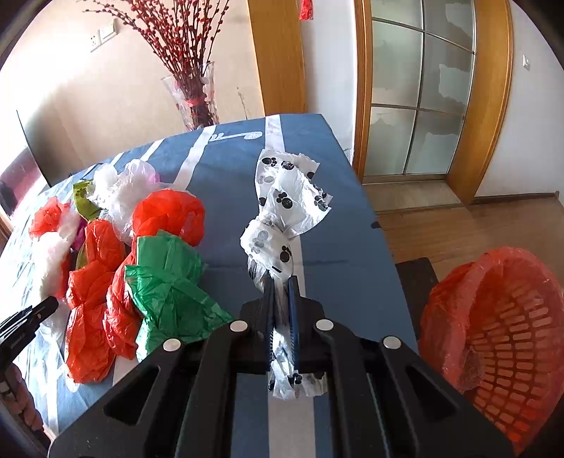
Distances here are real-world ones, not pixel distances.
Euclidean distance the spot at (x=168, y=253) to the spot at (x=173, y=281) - 2.0 centimeters
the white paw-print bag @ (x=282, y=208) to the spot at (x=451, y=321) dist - 16.4 centimeters
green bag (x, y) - (x=169, y=282)
